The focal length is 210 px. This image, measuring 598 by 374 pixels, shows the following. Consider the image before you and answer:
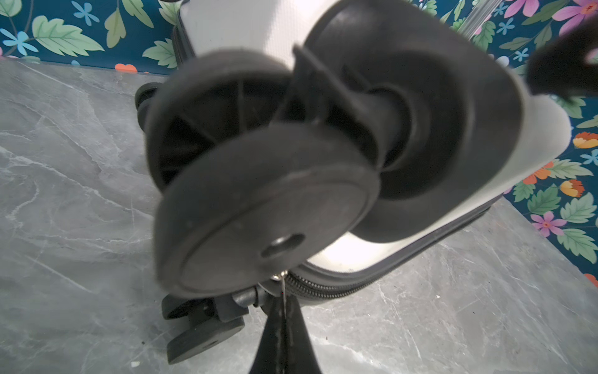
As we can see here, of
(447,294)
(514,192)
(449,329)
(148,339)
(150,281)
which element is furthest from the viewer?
(514,192)

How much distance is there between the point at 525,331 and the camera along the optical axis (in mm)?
313

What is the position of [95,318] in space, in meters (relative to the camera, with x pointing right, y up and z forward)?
(-0.158, -0.101, 0.172)

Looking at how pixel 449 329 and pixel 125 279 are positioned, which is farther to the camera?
pixel 449 329

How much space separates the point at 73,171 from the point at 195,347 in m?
0.230

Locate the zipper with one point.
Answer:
[326,289]

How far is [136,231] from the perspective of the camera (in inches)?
8.67

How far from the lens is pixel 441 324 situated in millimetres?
274

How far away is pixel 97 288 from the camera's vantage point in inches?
7.25

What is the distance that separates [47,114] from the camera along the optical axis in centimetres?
26.9

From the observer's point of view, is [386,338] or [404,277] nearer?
[386,338]

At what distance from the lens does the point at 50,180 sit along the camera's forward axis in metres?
0.223

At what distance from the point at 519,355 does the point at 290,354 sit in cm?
42.0

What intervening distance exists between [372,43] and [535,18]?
781mm

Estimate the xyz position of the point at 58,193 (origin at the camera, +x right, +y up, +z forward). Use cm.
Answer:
(-24.0, -0.6, 21.9)

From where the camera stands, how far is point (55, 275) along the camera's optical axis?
0.180m

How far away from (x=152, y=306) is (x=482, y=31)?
3.016 feet

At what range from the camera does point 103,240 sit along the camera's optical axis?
0.206m
